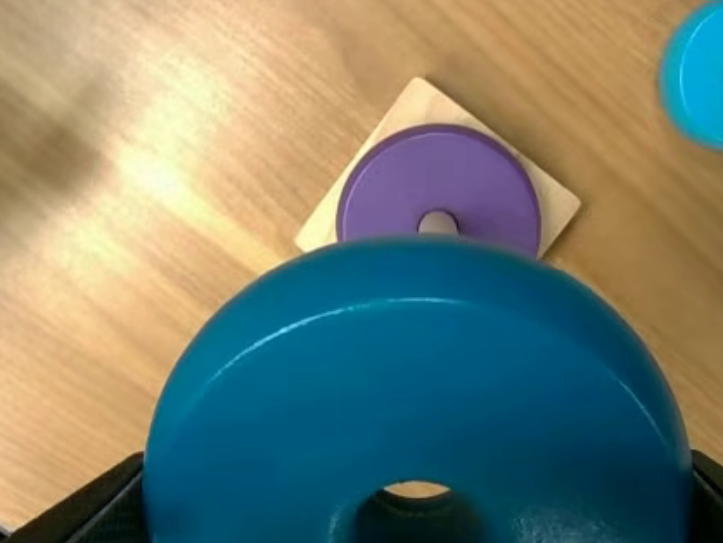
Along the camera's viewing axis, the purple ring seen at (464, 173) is 0.25 meters out.
